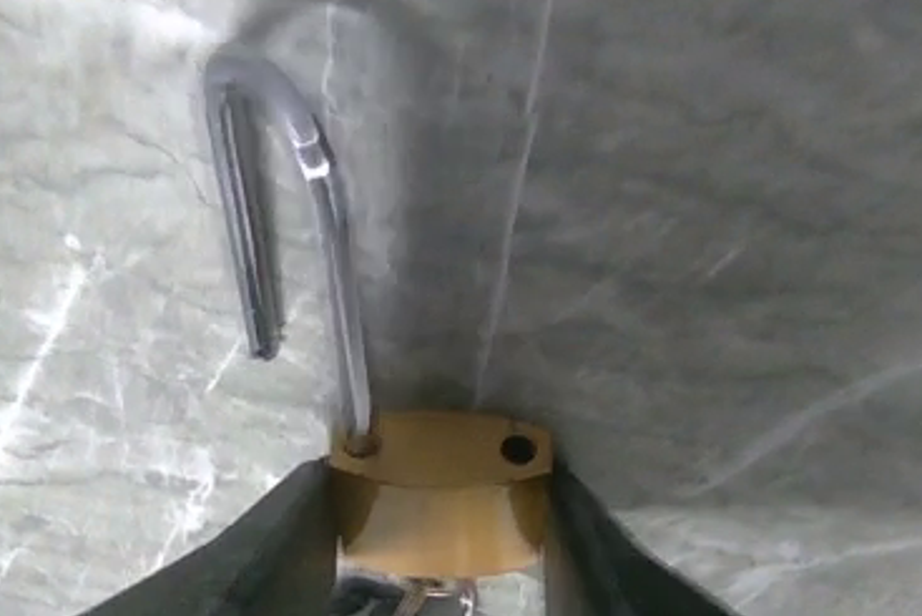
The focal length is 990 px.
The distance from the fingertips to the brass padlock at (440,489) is 1.9 centimetres.
